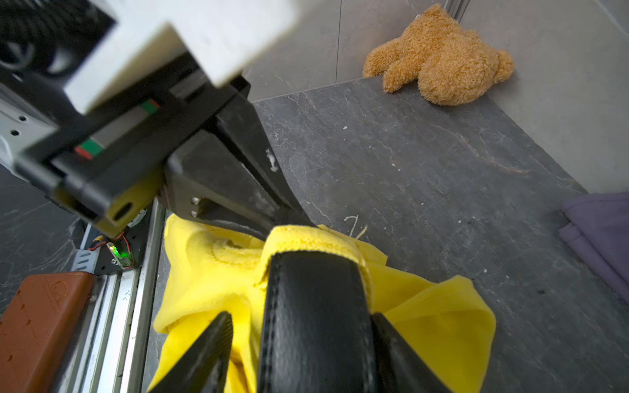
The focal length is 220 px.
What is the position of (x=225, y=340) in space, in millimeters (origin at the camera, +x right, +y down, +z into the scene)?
(-30, 52, 86)

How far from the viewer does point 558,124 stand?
38.8cm

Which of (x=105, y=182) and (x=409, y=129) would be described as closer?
(x=105, y=182)

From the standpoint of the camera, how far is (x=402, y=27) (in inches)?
21.86

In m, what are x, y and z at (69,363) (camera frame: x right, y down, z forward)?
(-0.308, 0.205, 0.289)

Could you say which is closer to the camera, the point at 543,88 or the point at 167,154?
the point at 167,154

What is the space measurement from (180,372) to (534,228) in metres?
0.468

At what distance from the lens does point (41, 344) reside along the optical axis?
0.911 feet

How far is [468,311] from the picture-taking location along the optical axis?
0.244m

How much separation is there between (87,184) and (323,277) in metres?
0.085

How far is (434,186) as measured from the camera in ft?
1.254

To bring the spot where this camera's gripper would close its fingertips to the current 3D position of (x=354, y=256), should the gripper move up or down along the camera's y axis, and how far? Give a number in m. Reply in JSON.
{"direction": "up", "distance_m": 0.028}

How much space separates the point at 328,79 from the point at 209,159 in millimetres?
611

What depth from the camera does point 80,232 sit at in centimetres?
39.1

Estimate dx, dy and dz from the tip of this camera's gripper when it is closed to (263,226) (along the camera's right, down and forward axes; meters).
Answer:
(-0.021, -0.036, 0.019)

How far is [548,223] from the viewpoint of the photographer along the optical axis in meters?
0.333

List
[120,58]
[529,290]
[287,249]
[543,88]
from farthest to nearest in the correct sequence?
[543,88] > [529,290] > [287,249] > [120,58]

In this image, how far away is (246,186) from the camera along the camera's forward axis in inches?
4.12

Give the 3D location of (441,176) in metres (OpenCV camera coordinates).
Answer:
(0.246, -0.033, 0.391)

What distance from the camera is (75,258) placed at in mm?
365

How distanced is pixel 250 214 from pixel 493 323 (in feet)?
0.980

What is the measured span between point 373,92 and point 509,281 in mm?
423

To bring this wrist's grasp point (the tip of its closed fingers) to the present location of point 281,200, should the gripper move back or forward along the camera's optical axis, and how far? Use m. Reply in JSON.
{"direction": "forward", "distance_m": 0.020}

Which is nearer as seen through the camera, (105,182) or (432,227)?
(105,182)

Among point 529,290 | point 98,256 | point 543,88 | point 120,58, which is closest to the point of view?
point 120,58

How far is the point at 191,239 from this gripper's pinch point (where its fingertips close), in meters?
0.081

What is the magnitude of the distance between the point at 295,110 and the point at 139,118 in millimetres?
460
